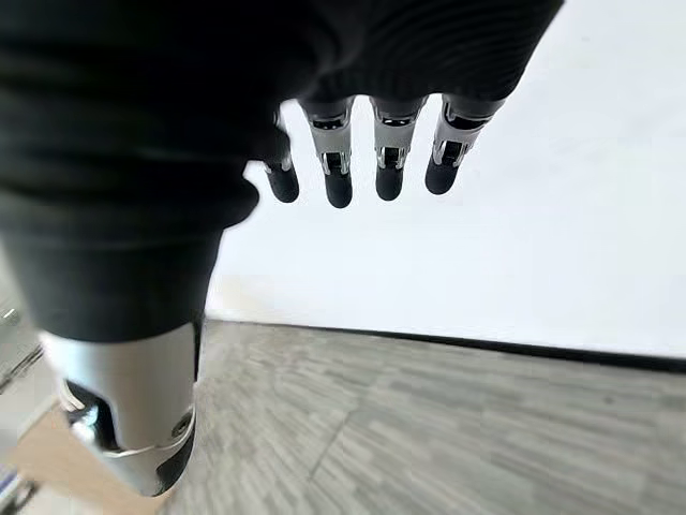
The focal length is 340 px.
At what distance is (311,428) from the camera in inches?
51.96

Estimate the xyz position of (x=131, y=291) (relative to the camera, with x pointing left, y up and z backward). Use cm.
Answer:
(3.0, -0.3, -5.3)

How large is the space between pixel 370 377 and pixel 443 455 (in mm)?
446

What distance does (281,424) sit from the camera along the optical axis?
4.855 ft

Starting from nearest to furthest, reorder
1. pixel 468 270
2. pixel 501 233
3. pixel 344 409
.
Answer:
pixel 501 233
pixel 468 270
pixel 344 409

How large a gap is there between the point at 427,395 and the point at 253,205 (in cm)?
110.4

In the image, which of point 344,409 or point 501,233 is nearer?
point 501,233

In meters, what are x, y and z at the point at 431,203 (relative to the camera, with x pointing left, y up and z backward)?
(-0.230, 0.155, -0.744)

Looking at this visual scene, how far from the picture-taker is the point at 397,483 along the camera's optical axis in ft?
2.985

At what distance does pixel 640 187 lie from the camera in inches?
19.73

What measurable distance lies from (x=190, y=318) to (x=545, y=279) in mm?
825

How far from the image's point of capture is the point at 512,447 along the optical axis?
783 mm

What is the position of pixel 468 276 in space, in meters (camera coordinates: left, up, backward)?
(-0.356, -0.005, -0.851)

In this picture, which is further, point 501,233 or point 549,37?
point 501,233

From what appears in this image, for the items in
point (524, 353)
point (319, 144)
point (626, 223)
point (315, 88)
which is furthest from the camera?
point (524, 353)

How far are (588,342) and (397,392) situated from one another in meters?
0.570

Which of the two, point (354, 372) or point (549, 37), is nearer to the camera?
point (549, 37)

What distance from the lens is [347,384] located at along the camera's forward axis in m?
1.363

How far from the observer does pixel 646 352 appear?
0.717 m

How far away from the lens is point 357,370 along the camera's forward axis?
4.537 feet

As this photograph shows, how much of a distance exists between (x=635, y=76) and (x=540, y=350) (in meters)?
0.700

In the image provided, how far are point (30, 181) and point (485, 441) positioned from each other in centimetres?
99.3

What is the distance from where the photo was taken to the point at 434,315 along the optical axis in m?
1.082
